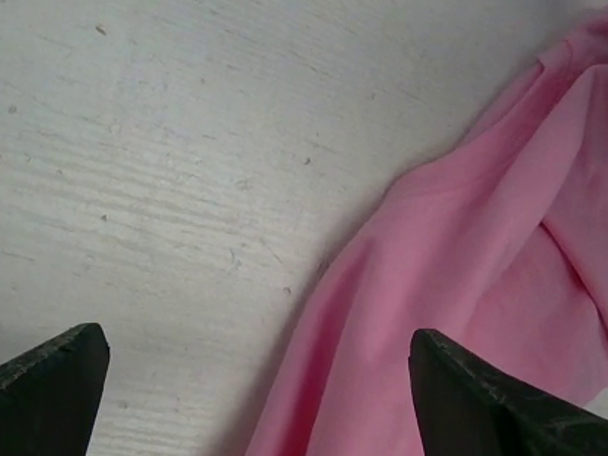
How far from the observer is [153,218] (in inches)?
8.55

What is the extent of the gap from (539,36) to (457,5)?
0.189 feet

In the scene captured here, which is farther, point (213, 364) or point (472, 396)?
point (213, 364)

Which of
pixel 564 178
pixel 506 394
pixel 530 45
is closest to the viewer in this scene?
pixel 506 394

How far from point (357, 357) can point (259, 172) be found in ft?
0.275

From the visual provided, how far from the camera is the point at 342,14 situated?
0.262m

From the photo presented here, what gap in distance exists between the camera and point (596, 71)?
283 mm

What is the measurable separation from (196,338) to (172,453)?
0.045 meters

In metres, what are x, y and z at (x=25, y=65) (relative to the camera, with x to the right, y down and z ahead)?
(-0.096, -0.056, 0.199)

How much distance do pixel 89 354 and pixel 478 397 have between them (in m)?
0.090

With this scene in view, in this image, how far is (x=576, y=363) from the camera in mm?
302

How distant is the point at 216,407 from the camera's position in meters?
0.225

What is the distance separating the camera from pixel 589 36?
1.025 ft

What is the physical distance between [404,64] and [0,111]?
0.174 metres

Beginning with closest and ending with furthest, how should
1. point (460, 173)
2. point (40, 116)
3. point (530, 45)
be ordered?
point (40, 116) < point (460, 173) < point (530, 45)

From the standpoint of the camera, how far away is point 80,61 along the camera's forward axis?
208 mm

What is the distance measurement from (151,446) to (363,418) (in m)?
0.081

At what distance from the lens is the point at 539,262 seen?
0.953ft

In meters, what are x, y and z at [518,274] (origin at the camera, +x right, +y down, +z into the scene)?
(0.104, 0.023, 0.286)

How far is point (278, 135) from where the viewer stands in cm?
24.4

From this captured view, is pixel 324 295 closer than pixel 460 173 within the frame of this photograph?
Yes

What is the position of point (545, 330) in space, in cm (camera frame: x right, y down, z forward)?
(12.2, 5.2, 29.6)

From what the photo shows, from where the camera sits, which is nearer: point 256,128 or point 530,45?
point 256,128
